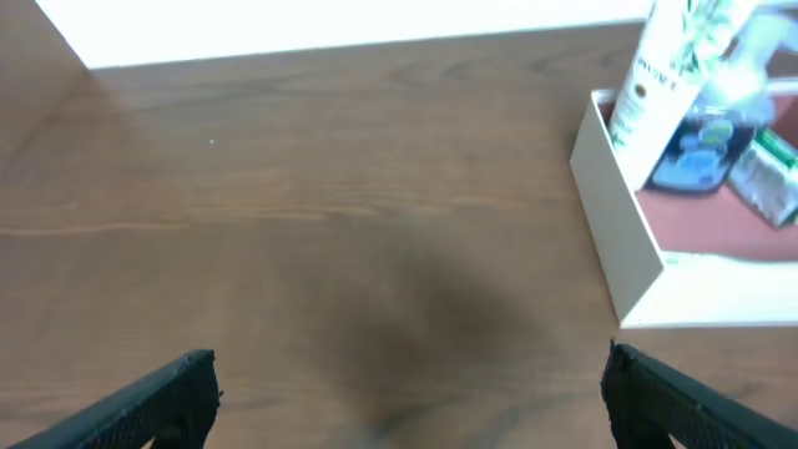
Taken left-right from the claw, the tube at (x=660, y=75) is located 0.188 meters to the right.
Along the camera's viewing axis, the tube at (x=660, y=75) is 0.292 meters out.
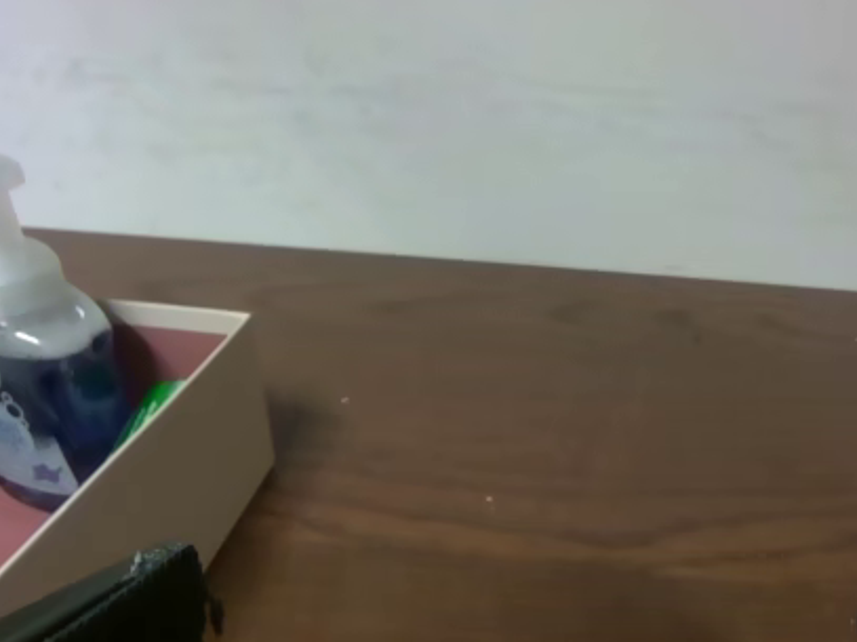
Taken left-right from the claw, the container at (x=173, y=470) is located 0.139 meters to the left.
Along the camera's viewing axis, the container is 0.268 meters out.
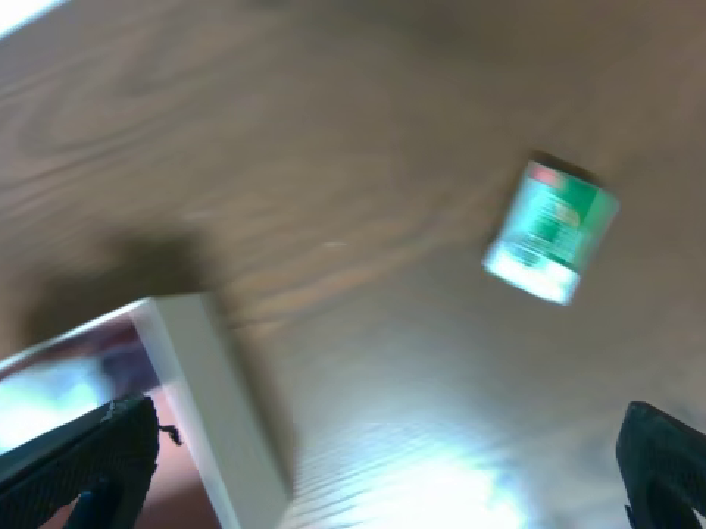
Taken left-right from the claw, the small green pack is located 0.119 meters to the right.
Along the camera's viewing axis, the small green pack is 0.342 meters out.
